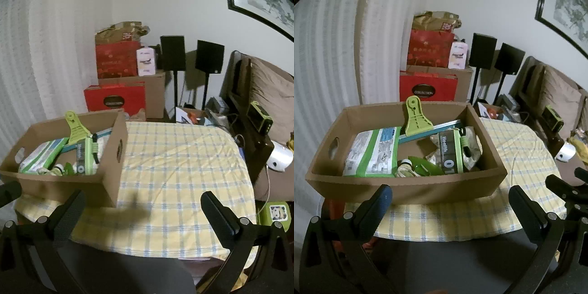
Q1. From the camera's point of view, which is nearer: the brown cardboard box at <406, 188> or the white-and-green packet at <372, 151>?
A1. The brown cardboard box.

Q2. Which of the point at <408, 95> and the dark green-banded pouch at <451, 149> is at the greater distance from the camera?
A2. The point at <408, 95>.

Q3. Could you figure out which of the point at <401, 96> and the lime-green plastic scraper at <417, 117> is farther away?
A3. The point at <401, 96>.

Q4. Estimate how far from the lens the point at <510, 77> is. Give it in cm.
A4. 102.3 centimetres.

Q5. In terms of distance from the camera, does the point at <487, 40> exceed the point at <462, 30>?
A5. No.

Q6. The point at <447, 33> vs the point at <385, 167>: is the first one farther from the camera?
A6. Yes.

Q7. Estimate the real-world distance between the point at <510, 77> and the lime-green plastic scraper at <417, 117>. Give it in cm.
A7. 109.2 centimetres.

